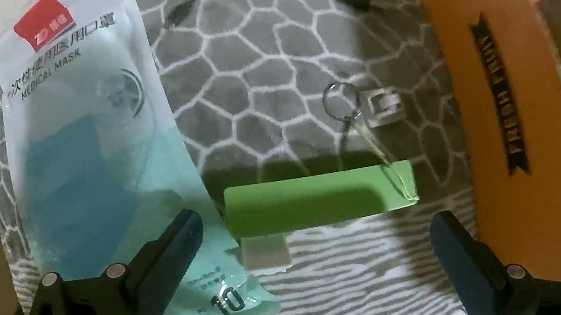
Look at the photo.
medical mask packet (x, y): (94, 123)
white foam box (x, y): Not visible.
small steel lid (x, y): Not in the image.
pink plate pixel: Not in the image.
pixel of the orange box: (496, 69)
